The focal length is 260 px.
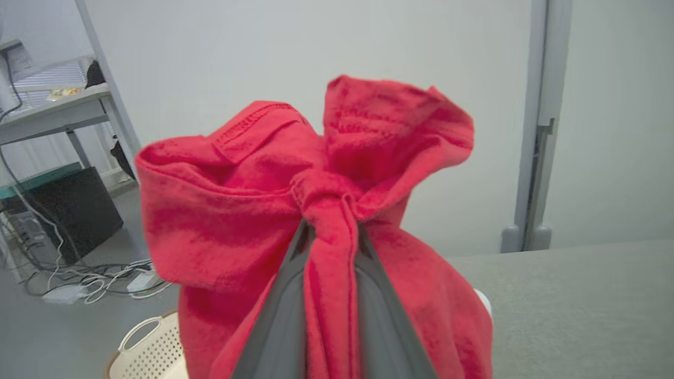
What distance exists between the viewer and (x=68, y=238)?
3.840ft

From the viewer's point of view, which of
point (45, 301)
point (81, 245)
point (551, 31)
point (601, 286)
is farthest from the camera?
point (81, 245)

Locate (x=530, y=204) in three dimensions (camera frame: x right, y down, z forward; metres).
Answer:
(0.476, 0.038, 0.641)

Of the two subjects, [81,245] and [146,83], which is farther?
[81,245]

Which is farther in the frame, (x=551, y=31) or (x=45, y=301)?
(x=45, y=301)

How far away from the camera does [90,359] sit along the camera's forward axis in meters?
0.787

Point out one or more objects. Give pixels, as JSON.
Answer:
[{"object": "cream perforated basket", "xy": [147, 345]}]

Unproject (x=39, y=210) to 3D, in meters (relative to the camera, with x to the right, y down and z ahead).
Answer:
(-1.315, 0.091, 1.086)

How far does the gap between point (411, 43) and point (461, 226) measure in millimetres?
456

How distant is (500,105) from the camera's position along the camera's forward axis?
1.887 ft

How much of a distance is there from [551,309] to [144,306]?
1.285 metres

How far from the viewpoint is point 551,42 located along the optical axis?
0.512 metres

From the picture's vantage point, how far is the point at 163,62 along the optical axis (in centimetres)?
61.5

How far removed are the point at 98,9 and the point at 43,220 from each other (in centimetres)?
109.1

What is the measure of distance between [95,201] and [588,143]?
2139mm

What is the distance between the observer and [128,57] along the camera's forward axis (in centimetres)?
61.8

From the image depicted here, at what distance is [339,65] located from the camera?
1.909 ft

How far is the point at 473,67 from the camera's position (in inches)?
21.84
